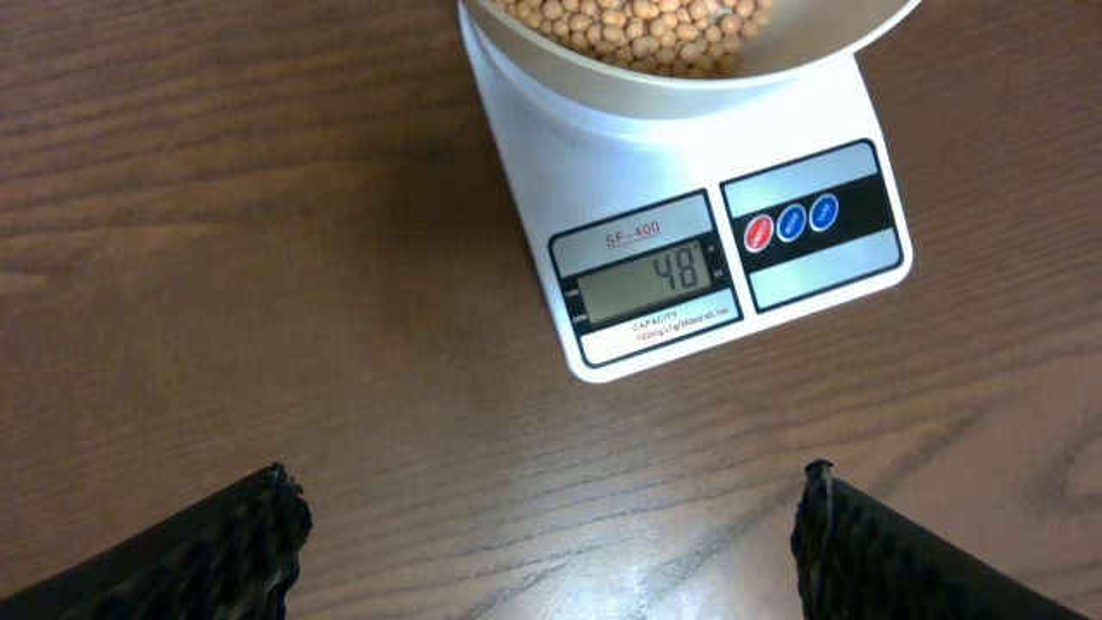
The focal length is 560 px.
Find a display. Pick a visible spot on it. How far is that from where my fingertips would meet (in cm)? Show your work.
Where the fingertips would meet: pixel (549, 509), depth ~ 9.5 cm
Display: pixel (663, 276), depth ~ 22.3 cm
Ahead = object depth - fingertip depth = 22.3 - 9.5 = 12.8 cm
Right of the fingertips ~ 4.4 cm
Down from the fingertips ~ -4.7 cm
Straight-line distance = sqrt(ahead**2 + right**2 + down**2) = sqrt(12.8**2 + 4.4**2 + (-4.7)**2) = 14.3 cm
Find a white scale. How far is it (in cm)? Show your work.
Location: (713, 223)
Edges: (516, 199), (865, 86)
Span in the image = sqrt((865 - 516)**2 + (199 - 86)**2) = 367 px
Physical span ~ 15.1 cm
Distance from the camera = focal length * physical span / span in the image = 560 * 15.1 / 367 = 23.0 cm
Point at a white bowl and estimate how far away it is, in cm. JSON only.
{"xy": [625, 97], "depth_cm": 15.9}
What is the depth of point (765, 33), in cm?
20.6
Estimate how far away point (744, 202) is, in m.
0.224
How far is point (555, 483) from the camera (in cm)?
23.3
